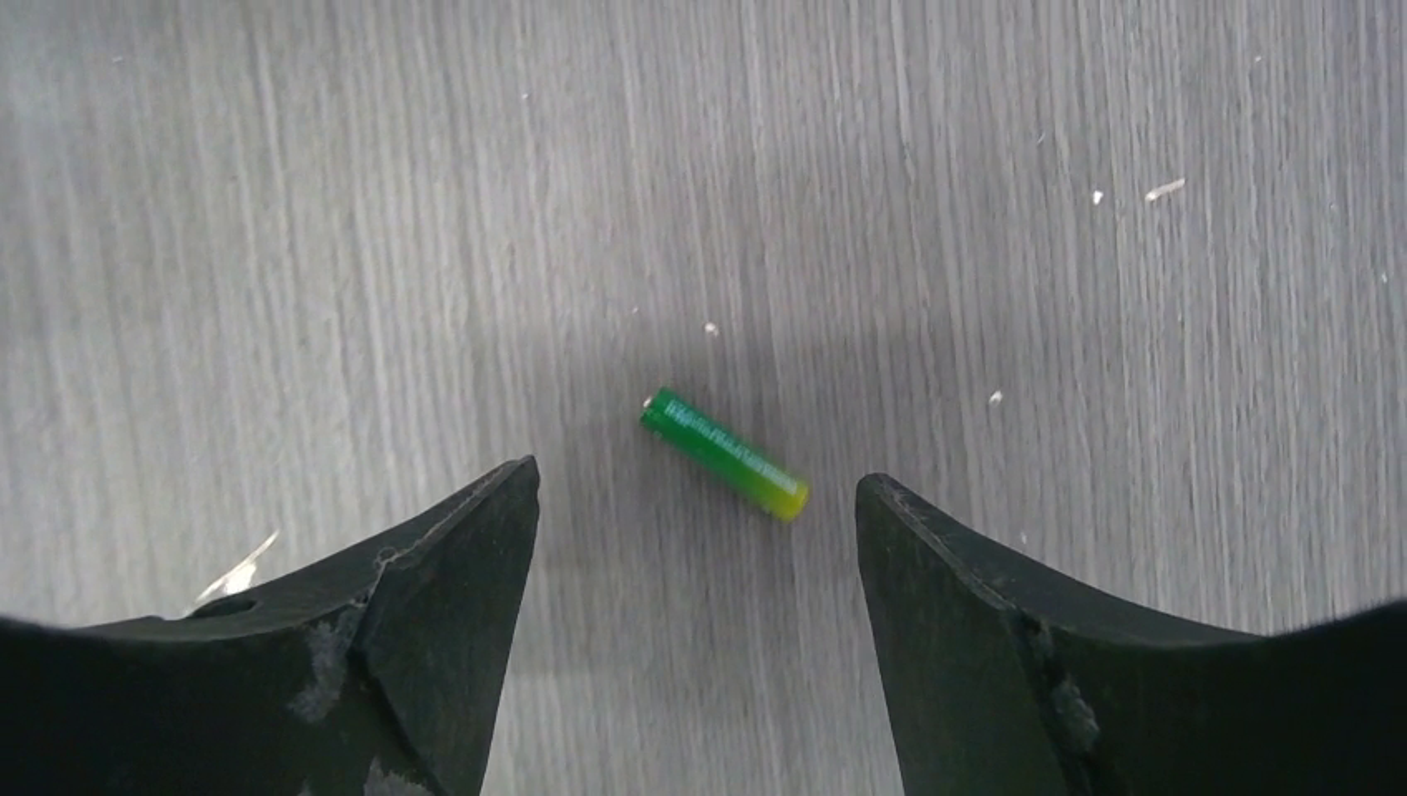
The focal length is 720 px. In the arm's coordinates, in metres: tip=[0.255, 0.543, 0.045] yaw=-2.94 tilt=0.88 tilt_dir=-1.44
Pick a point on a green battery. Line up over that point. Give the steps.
Green battery: pixel (671, 418)
Where the gripper would land: (686, 469)
Error right in the image ≈ -0.005 m
Error up in the image ≈ 0.012 m
Image right, in the arm's axes = (cos(yaw), sin(yaw)) = (cos(-2.94), sin(-2.94)) = (-0.980, -0.200)
Image up, in the arm's axes = (-sin(yaw), cos(yaw)) = (0.200, -0.980)
Move = error right * image right + error up * image up = -0.005 * (-0.980, -0.200) + 0.012 * (0.200, -0.980) = (0.007, -0.011) m
Goal = tip + move = (0.255, 0.543) + (0.007, -0.011) = (0.262, 0.532) m
Distance to move = sqrt(0.007^2 + (-0.011)^2) = 0.013 m
Lined up before moving (within 0.02 m)? 0.013 < 0.02, so yes
